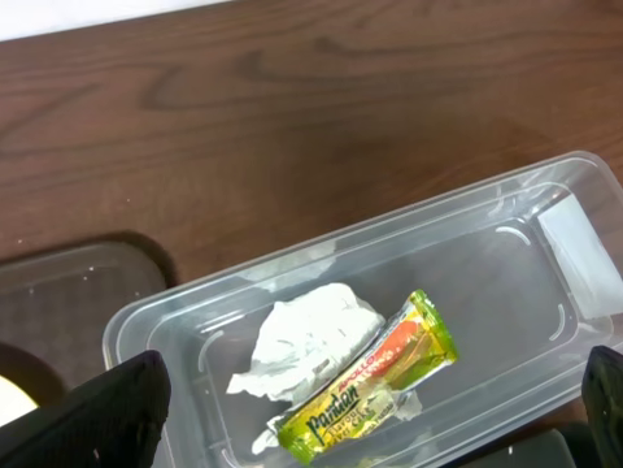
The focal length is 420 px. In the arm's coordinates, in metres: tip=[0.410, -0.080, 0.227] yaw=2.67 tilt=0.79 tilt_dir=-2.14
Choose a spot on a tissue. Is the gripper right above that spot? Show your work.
Tissue: at (308, 341)
Going straight down, the gripper lands at: (338, 387)
Gap right in the picture ≈ -0.021 m
Gap up in the picture ≈ 0.031 m
Picture right, in the arm's axes = (cos(yaw), sin(yaw)) = (cos(2.67), sin(2.67)) = (-0.891, 0.454)
Picture up, in the arm's axes = (-sin(yaw), cos(yaw)) = (-0.454, -0.891)
Move = gap right × picture right + gap up × picture up = -0.021 × (-0.891, 0.454) + 0.031 × (-0.454, -0.891) = (0.005, -0.037) m
Goal = tip + move = (0.410, -0.080) + (0.005, -0.037) = (0.415, -0.117) m
Distance to move = √(0.005² + (-0.037)²) = 0.037 m
Lined up (within 0.02 m)? 0.037 ≥ 0.02, so no
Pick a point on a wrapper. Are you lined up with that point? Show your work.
Wrapper: at (371, 378)
Going straight down, the gripper lands at: (338, 387)
Gap right in the picture ≈ 0.022 m
Gap up in the picture ≈ 0.006 m
Picture right, in the arm's axes = (cos(yaw), sin(yaw)) = (cos(2.67), sin(2.67)) = (-0.891, 0.454)
Picture up, in the arm's axes = (-sin(yaw), cos(yaw)) = (-0.454, -0.891)
Move = gap right × picture right + gap up × picture up = 0.022 × (-0.891, 0.454) + 0.006 × (-0.454, -0.891) = (-0.022, 0.005) m
Goal = tip + move = (0.410, -0.080) + (-0.022, 0.005) = (0.388, -0.075) m
Distance to move = √((-0.022)² + 0.005²) = 0.023 m
Lined up (within 0.02 m)? 0.023 ≥ 0.02, so no
